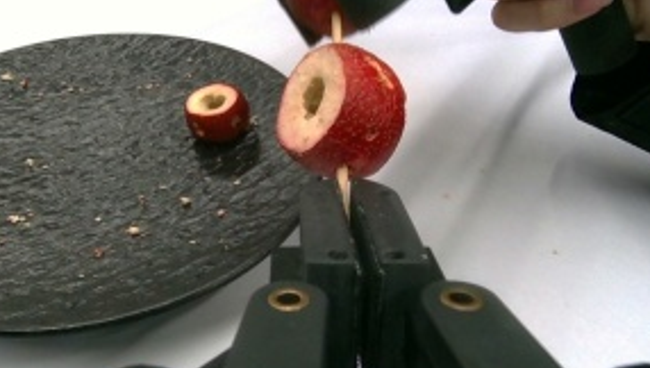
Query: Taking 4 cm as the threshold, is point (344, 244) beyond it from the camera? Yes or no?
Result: Yes
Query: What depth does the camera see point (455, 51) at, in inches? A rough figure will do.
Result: 15 in
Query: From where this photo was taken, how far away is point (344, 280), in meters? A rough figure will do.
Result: 0.08 m
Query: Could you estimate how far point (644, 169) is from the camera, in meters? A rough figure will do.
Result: 0.28 m
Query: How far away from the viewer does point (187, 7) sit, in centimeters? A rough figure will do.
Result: 39 cm
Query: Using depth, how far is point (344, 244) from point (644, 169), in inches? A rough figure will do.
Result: 10 in
